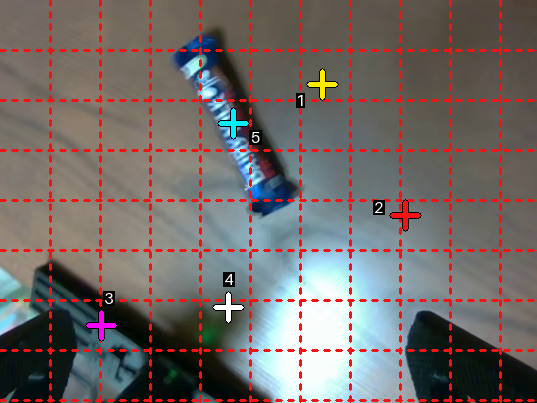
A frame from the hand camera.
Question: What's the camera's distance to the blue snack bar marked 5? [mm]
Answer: Its depth is about 274 mm.

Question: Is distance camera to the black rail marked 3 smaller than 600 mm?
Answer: Yep.

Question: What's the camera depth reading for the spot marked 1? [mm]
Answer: It's about 273 mm away.

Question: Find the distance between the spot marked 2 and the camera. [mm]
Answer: 275 mm or so.

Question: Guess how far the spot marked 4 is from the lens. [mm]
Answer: 343 mm from the camera.

